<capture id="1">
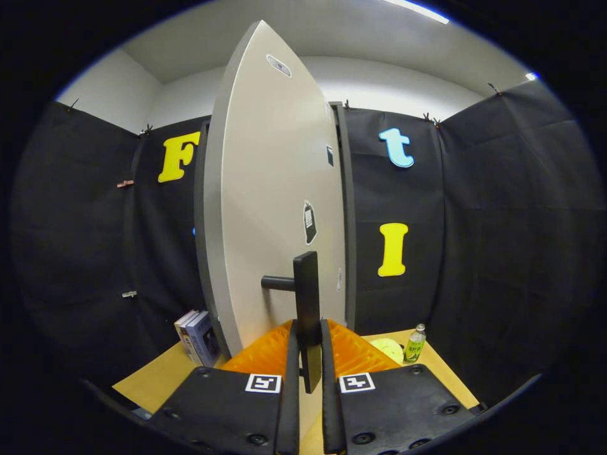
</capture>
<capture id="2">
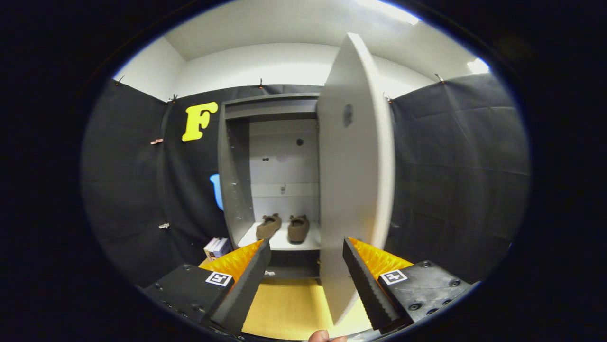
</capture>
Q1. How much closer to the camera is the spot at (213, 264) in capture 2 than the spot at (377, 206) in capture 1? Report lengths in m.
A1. 0.680

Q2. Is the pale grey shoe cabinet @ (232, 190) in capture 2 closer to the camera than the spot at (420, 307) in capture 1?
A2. yes

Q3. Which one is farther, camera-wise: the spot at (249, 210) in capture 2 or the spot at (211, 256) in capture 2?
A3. spot at (249, 210) in capture 2

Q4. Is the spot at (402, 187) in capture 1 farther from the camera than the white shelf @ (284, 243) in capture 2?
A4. yes

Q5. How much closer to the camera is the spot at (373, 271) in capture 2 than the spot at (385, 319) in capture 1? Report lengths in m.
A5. 0.683

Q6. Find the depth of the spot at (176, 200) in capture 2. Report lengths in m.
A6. 0.722

